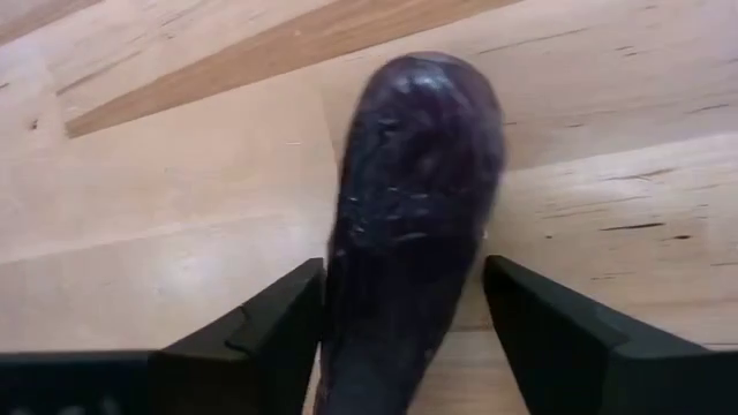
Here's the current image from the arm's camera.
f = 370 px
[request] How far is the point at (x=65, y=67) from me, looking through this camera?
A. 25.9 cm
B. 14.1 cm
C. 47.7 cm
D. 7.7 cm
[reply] B. 14.1 cm
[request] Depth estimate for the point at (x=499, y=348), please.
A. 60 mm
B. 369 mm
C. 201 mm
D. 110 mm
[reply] D. 110 mm
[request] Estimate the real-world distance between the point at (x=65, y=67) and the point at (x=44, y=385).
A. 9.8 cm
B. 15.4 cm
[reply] B. 15.4 cm
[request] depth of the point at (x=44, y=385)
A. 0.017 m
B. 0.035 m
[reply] B. 0.035 m
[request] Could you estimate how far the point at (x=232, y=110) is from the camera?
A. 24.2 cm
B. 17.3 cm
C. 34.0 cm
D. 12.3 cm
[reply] D. 12.3 cm
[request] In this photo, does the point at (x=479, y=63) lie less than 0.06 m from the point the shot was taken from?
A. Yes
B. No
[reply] B. No
